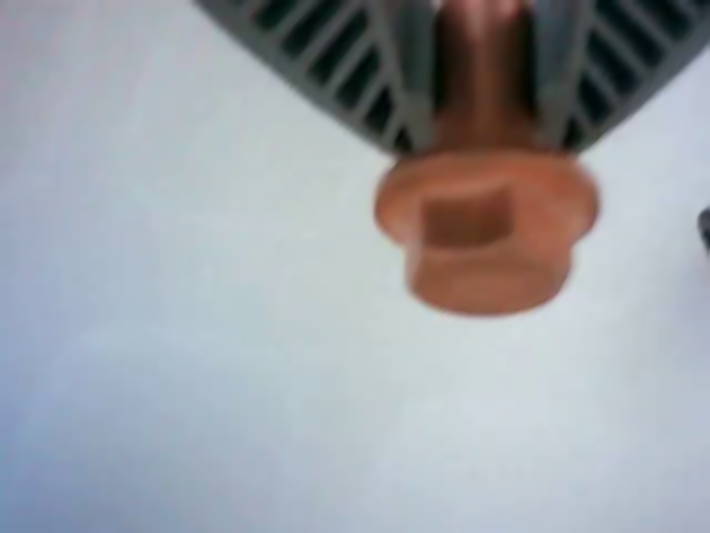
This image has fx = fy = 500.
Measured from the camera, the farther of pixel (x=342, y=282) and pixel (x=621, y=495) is pixel (x=621, y=495).
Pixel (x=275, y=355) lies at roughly 216 mm from the camera.
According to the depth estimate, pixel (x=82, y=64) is 178 mm from the camera.
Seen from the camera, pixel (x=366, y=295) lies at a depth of 212 mm.
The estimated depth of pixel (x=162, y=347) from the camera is 211 mm.
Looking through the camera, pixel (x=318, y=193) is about 199 mm away.
